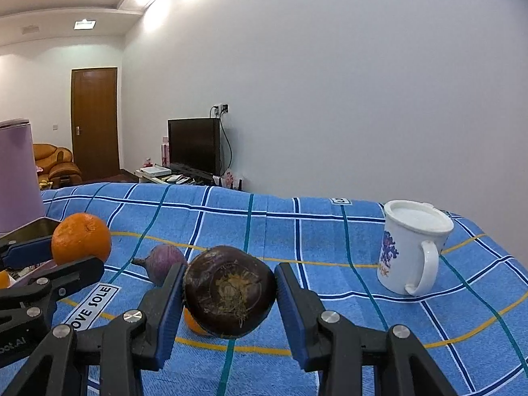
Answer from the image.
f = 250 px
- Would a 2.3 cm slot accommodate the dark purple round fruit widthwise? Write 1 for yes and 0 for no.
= 0
